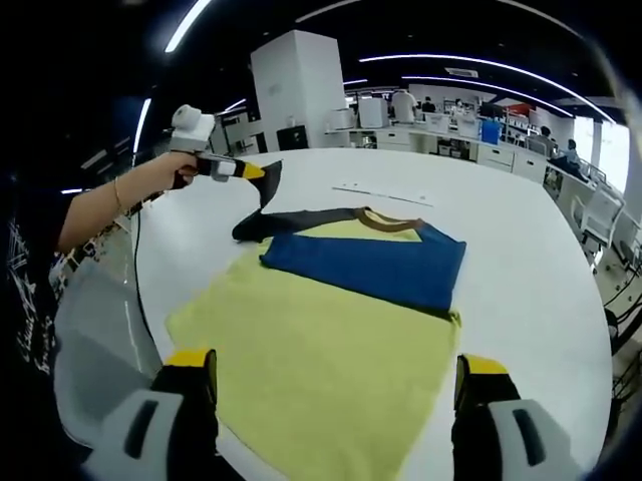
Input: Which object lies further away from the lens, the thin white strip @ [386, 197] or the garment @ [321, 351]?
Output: thin white strip
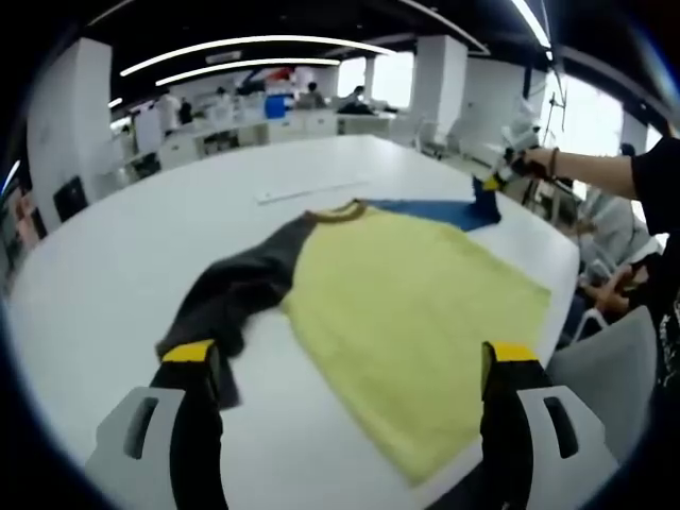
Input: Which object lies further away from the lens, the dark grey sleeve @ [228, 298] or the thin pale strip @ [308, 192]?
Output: thin pale strip
